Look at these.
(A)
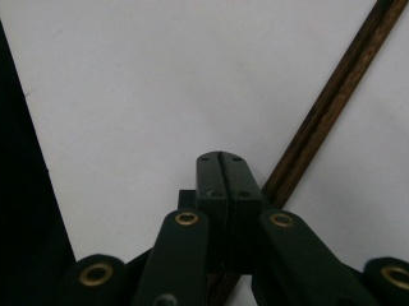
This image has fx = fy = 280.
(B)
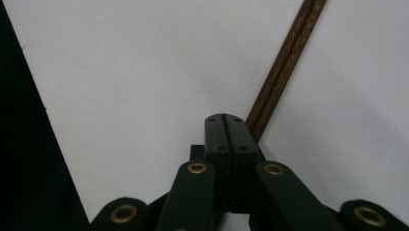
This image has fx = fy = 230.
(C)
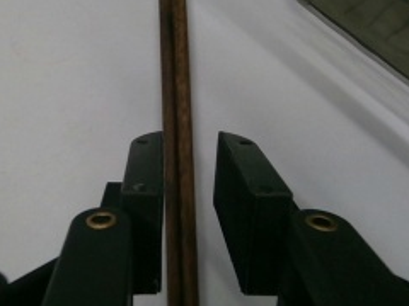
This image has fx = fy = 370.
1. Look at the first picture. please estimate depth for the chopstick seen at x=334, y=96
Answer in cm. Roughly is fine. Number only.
13
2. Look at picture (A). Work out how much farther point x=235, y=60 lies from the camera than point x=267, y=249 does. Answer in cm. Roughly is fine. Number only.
8
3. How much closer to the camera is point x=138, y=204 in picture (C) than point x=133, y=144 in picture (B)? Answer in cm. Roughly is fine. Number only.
4
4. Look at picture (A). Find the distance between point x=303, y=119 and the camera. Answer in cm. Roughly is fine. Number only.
13
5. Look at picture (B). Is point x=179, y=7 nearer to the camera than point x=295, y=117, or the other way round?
point x=295, y=117
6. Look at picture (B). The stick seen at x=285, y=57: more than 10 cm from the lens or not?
yep
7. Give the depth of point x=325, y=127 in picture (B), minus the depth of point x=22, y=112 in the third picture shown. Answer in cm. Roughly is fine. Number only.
-3
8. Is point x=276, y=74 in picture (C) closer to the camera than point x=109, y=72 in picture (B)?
nope
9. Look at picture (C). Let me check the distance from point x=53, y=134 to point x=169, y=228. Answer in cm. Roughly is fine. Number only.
6
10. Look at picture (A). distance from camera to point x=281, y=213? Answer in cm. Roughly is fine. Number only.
7
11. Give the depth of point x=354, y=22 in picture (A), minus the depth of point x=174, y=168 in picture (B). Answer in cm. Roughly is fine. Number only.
3
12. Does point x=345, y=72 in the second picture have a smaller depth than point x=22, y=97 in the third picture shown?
yep
